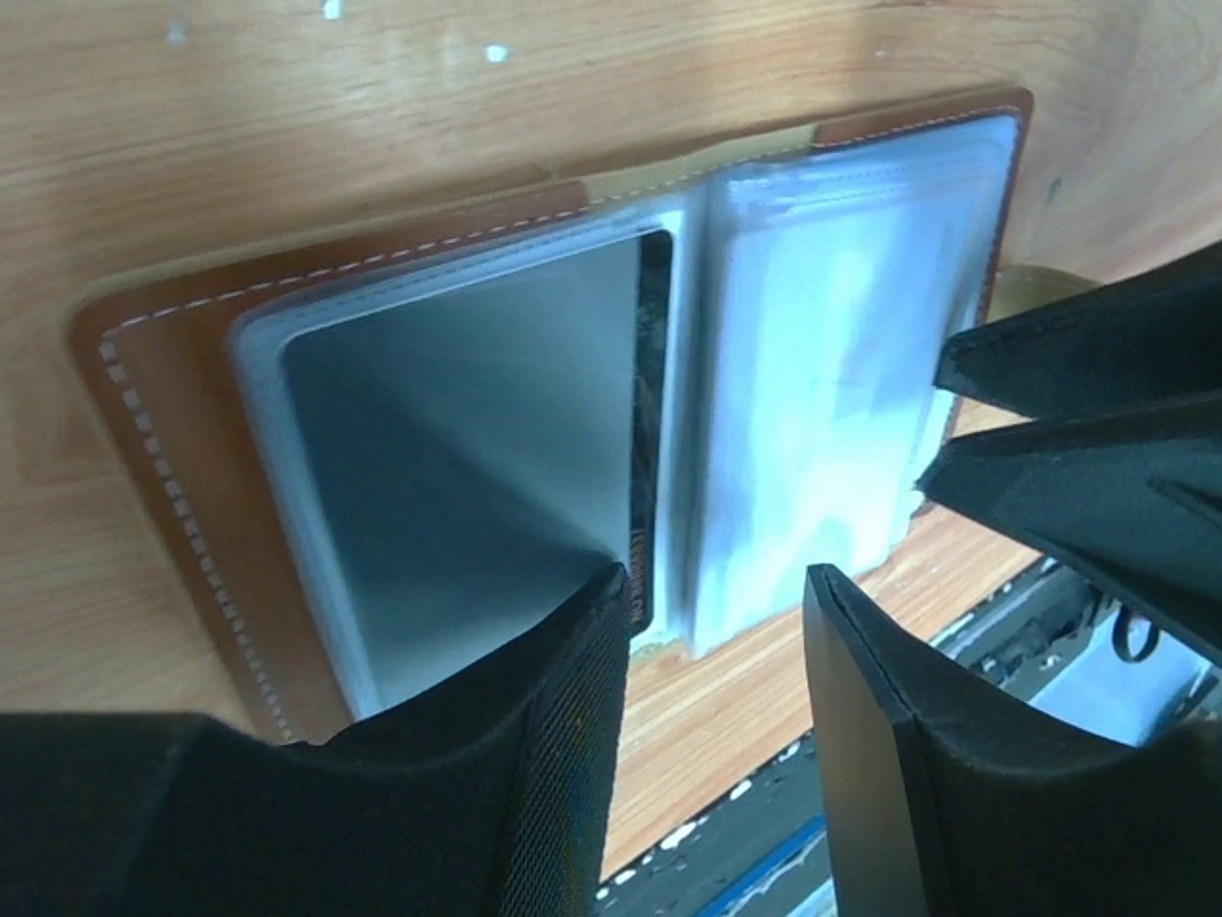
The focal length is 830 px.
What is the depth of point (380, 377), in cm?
10.2
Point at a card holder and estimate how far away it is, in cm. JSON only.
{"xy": [466, 400], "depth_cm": 11.0}
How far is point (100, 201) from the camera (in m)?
0.079
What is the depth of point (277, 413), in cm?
9.6
